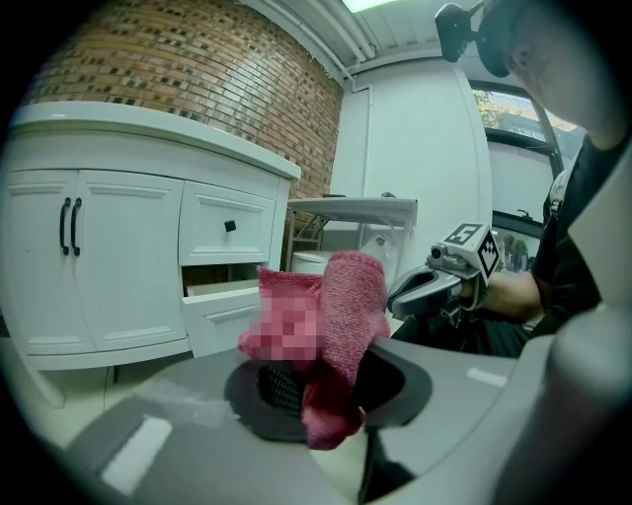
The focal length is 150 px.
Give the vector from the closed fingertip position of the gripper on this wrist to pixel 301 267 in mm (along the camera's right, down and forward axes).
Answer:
(-104, 16, 744)

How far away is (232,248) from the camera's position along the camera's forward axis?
427mm

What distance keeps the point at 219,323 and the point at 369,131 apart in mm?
1798

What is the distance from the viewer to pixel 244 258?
0.461 m

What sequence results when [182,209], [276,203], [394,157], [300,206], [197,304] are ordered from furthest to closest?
[394,157] > [300,206] > [276,203] > [182,209] > [197,304]

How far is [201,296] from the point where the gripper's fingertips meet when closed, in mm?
229

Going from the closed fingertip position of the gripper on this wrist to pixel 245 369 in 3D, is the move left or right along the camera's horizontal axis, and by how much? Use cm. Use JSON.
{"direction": "left", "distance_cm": 4.1}

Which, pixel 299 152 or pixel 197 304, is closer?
pixel 197 304

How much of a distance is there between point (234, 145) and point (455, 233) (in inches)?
21.68

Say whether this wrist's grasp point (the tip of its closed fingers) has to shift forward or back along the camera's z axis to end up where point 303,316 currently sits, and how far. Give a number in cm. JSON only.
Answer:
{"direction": "back", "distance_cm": 3.8}

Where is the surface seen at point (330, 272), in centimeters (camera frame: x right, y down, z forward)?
(0.7, 1.0, 8.3)

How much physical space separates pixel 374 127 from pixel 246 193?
60.02 inches

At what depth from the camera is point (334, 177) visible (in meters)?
1.459

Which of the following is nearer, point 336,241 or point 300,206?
point 300,206

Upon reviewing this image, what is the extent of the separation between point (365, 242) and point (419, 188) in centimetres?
61.6

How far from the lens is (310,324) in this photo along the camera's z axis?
69mm

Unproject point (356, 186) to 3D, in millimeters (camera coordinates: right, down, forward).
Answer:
(363, -650, 1308)

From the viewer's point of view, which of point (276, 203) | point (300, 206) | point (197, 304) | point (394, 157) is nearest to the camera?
point (197, 304)

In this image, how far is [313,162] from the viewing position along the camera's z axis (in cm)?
124.0

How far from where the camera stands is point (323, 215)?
1091mm

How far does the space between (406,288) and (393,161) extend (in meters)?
1.351

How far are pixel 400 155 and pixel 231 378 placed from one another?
156.0 cm

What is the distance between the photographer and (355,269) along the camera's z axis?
0.261 ft

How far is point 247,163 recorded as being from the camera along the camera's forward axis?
400 millimetres

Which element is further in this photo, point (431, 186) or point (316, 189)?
point (316, 189)

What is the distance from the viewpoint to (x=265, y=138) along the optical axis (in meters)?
0.830

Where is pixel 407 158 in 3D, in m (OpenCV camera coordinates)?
(0.755, -0.830, 1.024)
